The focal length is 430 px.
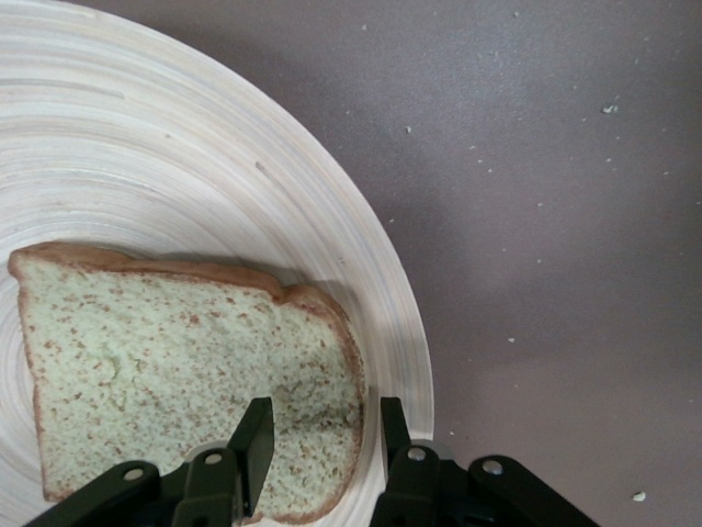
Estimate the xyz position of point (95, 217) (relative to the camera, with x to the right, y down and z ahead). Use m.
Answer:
(-0.105, -0.019, 0.172)

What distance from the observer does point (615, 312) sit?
196 millimetres

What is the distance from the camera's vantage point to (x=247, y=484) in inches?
4.85

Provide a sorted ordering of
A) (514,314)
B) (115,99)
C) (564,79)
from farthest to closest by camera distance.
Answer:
(514,314)
(564,79)
(115,99)

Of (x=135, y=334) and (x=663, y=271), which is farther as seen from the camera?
(x=663, y=271)

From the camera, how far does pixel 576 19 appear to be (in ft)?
0.556

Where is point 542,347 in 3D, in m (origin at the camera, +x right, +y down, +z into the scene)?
(0.089, 0.039, 0.200)

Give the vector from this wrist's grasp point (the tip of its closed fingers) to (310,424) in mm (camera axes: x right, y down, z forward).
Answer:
(-6, 3, 2)

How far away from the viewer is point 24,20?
0.451ft

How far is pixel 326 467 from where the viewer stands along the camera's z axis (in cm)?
16.9

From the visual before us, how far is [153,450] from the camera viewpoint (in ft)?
0.591

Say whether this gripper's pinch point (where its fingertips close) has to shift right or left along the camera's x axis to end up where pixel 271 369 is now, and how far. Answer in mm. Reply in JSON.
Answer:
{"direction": "left", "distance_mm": 21}

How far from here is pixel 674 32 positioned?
17.0 cm

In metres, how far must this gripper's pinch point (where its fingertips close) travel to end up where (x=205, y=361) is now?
0.053

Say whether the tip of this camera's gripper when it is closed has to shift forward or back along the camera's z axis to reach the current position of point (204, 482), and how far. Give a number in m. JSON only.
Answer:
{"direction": "back", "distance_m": 0.059}

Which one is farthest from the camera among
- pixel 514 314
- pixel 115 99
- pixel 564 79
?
pixel 514 314

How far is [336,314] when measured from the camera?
0.517 feet

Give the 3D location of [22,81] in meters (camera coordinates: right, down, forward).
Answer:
(-0.117, -0.065, 0.148)

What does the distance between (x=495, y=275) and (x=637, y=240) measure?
65mm

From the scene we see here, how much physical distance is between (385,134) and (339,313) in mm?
79

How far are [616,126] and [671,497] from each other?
0.190 metres

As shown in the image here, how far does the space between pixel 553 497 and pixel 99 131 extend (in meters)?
0.184

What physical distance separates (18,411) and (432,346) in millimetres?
201

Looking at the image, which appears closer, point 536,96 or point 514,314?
point 536,96

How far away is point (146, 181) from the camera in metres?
0.164

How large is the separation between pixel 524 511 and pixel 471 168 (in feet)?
0.435

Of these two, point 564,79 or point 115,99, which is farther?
point 564,79
